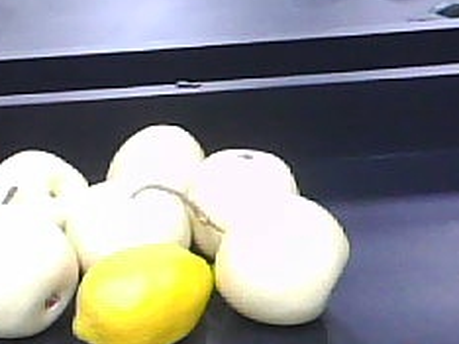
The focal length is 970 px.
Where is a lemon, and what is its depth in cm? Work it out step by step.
Pixel: (146, 293)
Edges: (77, 299), (206, 299)
Size in the image = 206 - 77 = 129 px
Real size ≈ 7.9 cm
Distance = focal length · real size / size in the image = 970 · 7.9 / 129 = 59.4 cm
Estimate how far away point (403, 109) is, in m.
0.829
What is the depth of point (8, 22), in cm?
128.5
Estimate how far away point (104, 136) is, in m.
0.831
